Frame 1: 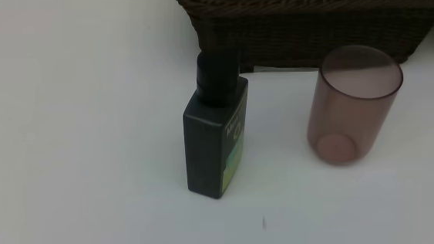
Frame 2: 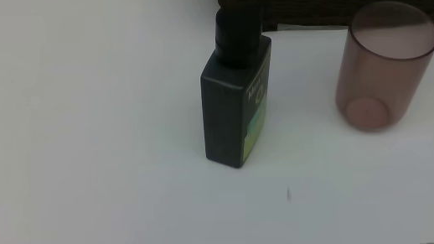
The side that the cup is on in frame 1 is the right.
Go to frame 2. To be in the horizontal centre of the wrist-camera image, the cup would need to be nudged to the left.
